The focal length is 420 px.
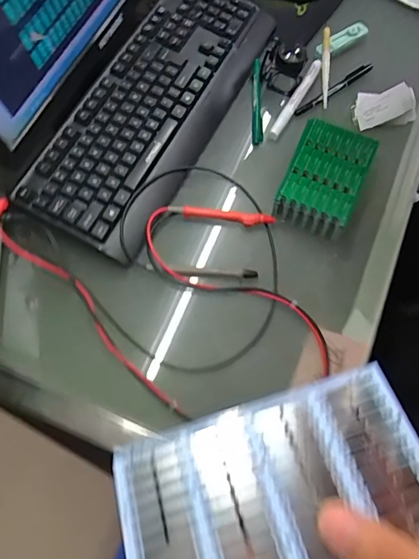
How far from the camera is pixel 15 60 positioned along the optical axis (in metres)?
0.657

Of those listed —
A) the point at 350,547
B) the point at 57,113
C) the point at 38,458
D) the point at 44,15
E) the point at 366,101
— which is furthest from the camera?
the point at 38,458

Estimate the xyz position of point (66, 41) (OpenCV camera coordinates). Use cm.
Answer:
(-16.0, -26.7, 46.8)

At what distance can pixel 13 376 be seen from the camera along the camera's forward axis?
45.5 cm

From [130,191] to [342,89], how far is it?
0.331m

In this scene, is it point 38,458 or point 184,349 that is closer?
point 184,349

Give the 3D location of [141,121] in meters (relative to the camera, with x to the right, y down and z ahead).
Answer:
(-0.085, -0.197, 0.521)

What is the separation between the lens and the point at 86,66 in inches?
19.96

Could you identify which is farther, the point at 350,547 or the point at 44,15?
the point at 44,15

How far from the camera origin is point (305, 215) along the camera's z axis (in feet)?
1.623

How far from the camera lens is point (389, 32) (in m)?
0.597

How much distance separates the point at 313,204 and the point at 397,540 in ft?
1.232

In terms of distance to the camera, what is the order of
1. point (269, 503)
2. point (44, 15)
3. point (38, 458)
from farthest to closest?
point (38, 458) > point (44, 15) > point (269, 503)

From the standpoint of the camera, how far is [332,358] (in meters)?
0.466

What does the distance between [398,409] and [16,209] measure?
1.447 feet

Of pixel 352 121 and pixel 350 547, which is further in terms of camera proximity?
pixel 352 121

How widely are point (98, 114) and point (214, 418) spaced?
0.434 metres

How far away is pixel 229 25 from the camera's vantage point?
0.579 m

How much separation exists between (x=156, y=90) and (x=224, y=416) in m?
0.457

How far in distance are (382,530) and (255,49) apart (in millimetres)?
608

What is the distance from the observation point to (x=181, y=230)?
26.23 inches

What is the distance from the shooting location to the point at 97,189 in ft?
1.614

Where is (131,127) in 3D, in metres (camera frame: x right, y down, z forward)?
(-0.097, -0.188, 0.516)
